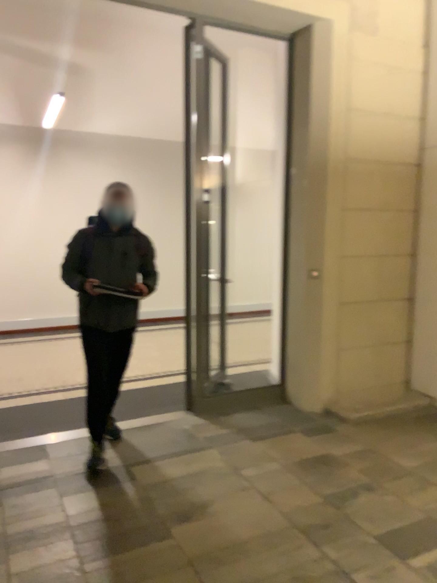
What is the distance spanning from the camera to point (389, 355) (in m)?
4.22

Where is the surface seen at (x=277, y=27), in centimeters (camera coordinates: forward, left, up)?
(384, -48, 205)

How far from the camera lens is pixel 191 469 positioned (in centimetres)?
306

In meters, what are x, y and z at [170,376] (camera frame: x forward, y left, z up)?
(4.71, 0.46, -0.88)

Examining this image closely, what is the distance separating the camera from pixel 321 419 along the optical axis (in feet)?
12.7

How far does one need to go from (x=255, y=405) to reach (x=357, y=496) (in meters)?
1.46

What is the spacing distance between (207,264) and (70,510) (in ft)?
6.39

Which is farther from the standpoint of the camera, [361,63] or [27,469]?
[361,63]

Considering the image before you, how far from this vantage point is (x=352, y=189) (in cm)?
387

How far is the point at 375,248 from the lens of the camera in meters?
4.03

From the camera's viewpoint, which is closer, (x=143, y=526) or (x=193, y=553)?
(x=193, y=553)

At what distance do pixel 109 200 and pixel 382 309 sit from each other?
246cm

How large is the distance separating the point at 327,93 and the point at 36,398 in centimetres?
357

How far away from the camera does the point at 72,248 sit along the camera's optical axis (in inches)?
128

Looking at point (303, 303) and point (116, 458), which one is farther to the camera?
point (303, 303)

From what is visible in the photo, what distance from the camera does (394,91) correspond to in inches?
155

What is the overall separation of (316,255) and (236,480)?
191 cm

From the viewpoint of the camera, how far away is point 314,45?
3.79 m

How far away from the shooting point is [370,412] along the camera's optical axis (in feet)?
13.4

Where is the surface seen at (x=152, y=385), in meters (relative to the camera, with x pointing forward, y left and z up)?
(4.60, 0.62, -0.95)

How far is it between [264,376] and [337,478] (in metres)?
1.68

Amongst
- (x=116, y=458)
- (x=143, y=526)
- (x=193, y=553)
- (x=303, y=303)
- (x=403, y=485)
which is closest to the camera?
(x=193, y=553)

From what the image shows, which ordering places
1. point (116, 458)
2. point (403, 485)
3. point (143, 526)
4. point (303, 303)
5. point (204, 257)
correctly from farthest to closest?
1. point (303, 303)
2. point (204, 257)
3. point (116, 458)
4. point (403, 485)
5. point (143, 526)
